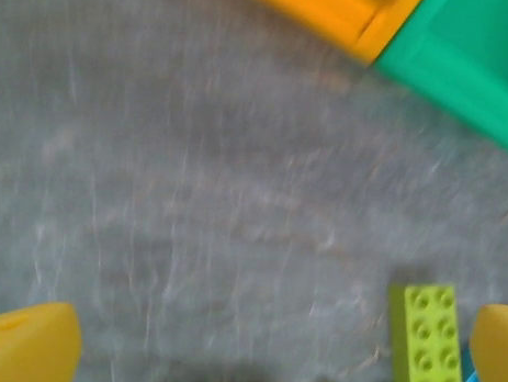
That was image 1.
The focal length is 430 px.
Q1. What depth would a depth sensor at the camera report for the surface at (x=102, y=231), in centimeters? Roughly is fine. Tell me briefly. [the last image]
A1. Estimated at 22 centimetres.

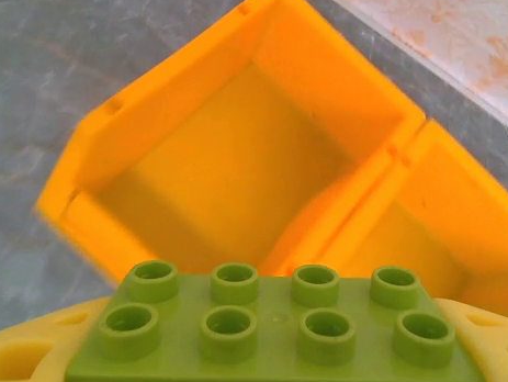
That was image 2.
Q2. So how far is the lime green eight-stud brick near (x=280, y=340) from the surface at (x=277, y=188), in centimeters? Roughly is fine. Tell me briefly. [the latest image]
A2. Best guess: 23 centimetres.

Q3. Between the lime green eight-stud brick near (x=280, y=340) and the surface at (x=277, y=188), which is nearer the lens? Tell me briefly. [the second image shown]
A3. I'd say the lime green eight-stud brick near (x=280, y=340).

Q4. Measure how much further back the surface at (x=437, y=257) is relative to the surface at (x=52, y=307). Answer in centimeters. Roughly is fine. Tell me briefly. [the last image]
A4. Close to 6 centimetres.

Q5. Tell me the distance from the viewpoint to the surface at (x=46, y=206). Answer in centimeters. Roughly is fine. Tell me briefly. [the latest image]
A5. Somewhere near 22 centimetres.

